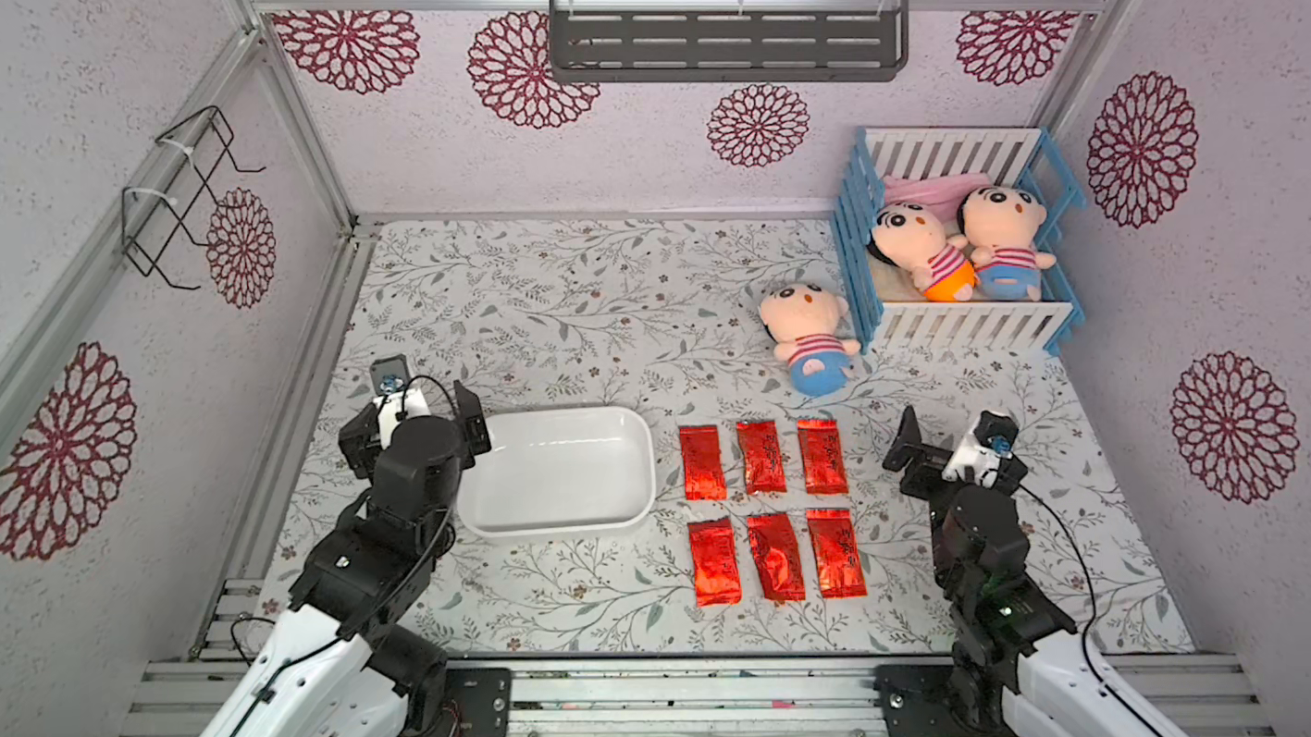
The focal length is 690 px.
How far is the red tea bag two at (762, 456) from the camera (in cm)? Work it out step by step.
Edges: (756, 422), (767, 491)
Real span: about 9.2 cm
Span in the image = sqrt((767 - 756)^2 + (491 - 422)^2) = 70 px
Distance from the camera = focal length * real span / span in the image = 690 * 9.2 / 70 = 90.7 cm
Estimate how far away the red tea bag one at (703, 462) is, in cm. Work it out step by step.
Edges: (700, 425), (706, 500)
Real span: about 10.4 cm
Span in the image = sqrt((706 - 700)^2 + (500 - 425)^2) = 75 px
Distance from the camera = focal length * real span / span in the image = 690 * 10.4 / 75 = 95.7 cm
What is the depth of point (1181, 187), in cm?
87.0
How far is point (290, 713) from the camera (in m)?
0.473
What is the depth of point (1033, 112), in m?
1.121
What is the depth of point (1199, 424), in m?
0.841
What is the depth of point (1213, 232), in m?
0.822
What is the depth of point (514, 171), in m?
1.211
